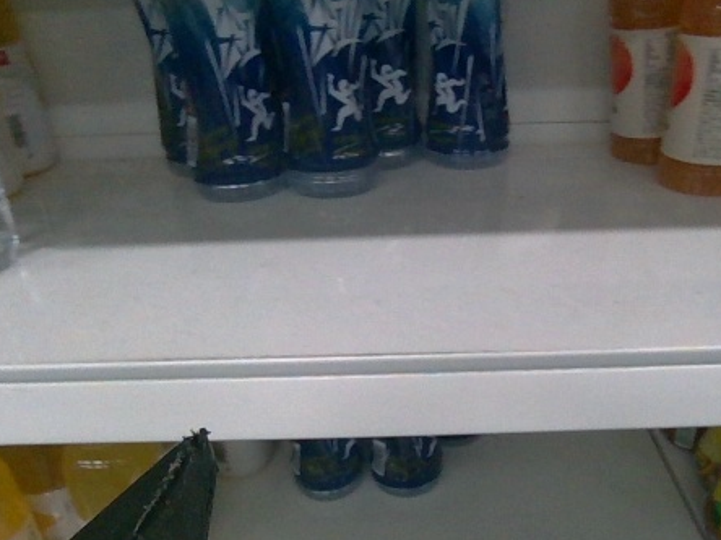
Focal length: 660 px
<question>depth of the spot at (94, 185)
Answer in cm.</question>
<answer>53.9 centimetres</answer>
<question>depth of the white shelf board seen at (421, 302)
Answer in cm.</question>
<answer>33.4 centimetres</answer>
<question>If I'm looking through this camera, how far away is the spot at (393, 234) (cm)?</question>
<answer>41.7 centimetres</answer>
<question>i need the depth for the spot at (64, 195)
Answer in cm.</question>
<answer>52.2 centimetres</answer>
